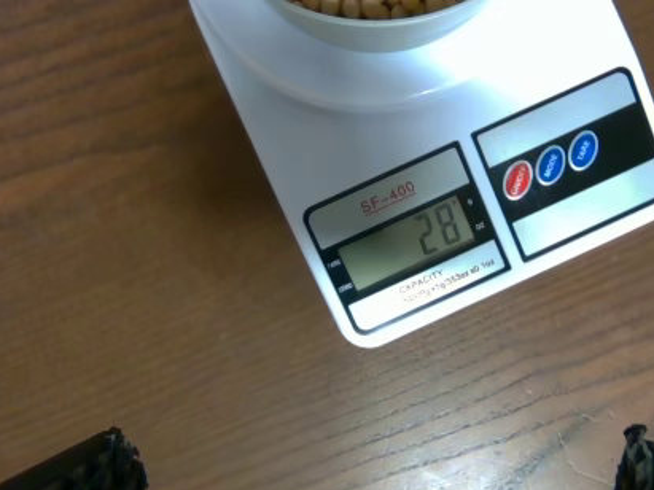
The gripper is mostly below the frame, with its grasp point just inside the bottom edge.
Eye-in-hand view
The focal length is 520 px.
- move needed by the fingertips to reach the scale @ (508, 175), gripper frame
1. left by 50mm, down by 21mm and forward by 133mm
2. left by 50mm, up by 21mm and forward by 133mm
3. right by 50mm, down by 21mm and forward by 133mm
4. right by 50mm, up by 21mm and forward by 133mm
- 4
